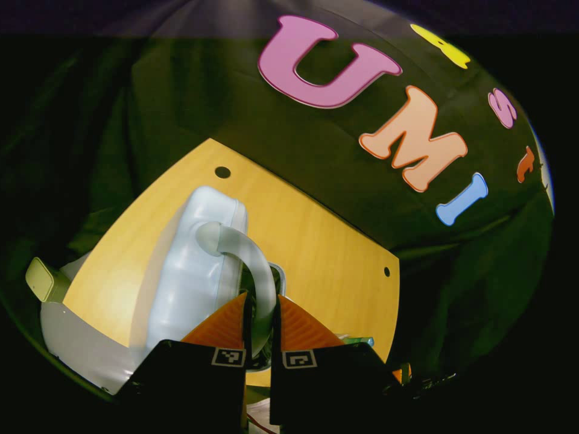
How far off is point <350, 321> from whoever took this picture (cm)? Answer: 53.3 cm.
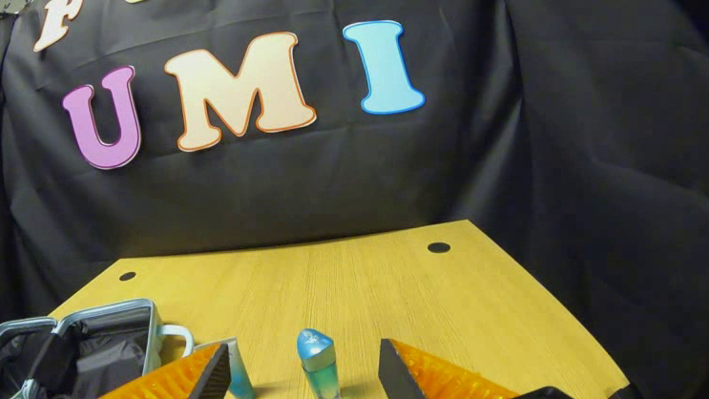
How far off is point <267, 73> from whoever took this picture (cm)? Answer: 74.2 cm.
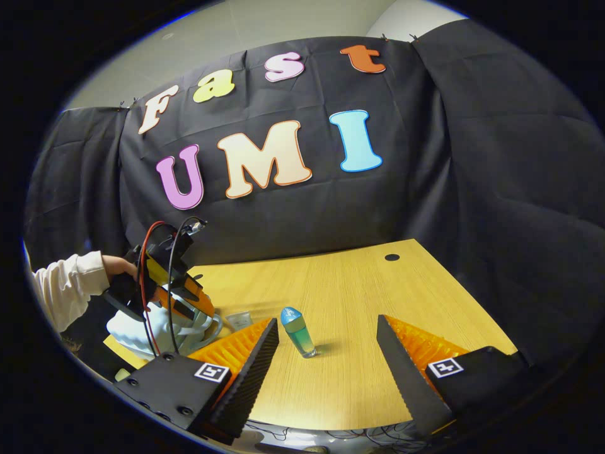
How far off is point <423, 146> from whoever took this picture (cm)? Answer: 74.1 cm.
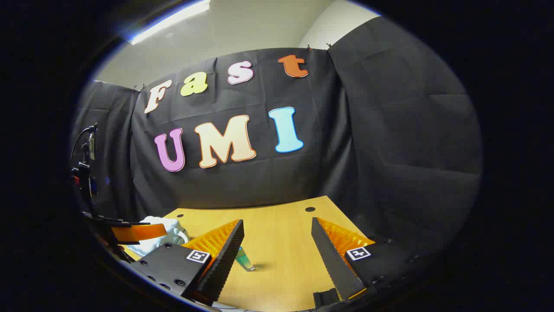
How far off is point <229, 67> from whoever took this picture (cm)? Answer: 89.2 cm.
